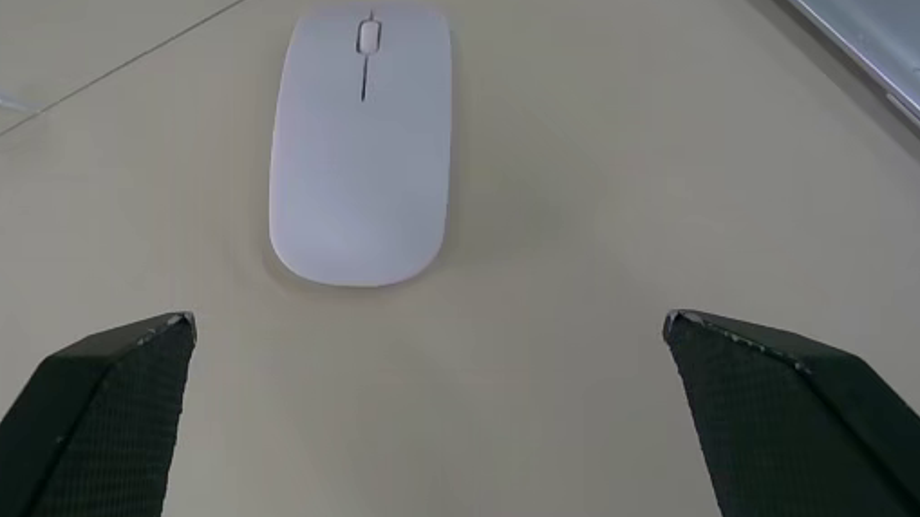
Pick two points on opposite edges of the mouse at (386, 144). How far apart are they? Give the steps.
Real size: about 6.4 cm
Edges: (273, 144), (450, 144)
Size in pixels = 450 - 273 = 177 px
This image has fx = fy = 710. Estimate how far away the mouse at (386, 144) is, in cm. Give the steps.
Depth = focal length * real size / size in pixels = 710 * 6.4 / 177 = 25.7 cm
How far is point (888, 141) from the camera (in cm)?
23.1
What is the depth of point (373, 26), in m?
0.27
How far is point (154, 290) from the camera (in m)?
0.25
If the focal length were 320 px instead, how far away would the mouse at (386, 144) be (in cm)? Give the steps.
Depth = focal length * real size / size in pixels = 320 * 6.4 / 177 = 11.6 cm
